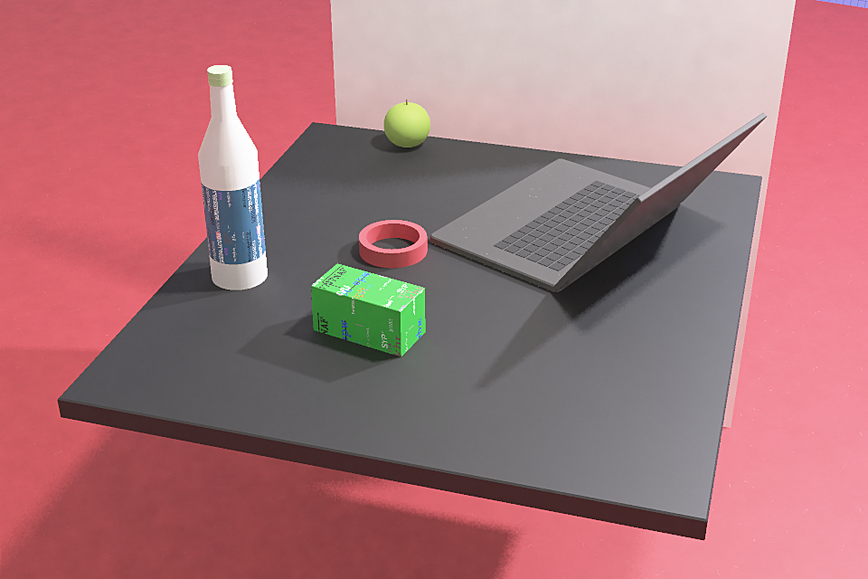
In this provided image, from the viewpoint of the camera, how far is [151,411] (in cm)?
146.2

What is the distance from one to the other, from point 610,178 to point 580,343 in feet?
1.473

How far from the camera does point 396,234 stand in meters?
1.811

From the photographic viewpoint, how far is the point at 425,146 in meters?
2.080

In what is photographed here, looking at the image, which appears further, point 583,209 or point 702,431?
point 583,209

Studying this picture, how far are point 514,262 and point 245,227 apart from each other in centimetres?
37.1

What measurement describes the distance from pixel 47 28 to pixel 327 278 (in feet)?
10.250

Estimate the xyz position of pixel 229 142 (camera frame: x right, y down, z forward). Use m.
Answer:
(-0.261, -0.187, 1.591)

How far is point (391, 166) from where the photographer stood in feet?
6.615

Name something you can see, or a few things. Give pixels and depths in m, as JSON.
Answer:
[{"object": "box", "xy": [368, 309], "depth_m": 1.543}, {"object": "bottle", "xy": [231, 192], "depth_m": 1.615}]

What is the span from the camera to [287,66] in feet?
13.187

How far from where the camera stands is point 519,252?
1.749m

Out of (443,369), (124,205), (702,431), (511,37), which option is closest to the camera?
(702,431)

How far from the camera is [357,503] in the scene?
7.313 ft

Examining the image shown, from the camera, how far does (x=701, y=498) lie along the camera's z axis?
4.356ft

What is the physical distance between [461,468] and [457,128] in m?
1.005

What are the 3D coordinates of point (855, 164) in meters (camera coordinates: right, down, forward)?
(1.146, -0.340, 3.396)

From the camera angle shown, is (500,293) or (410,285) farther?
(500,293)
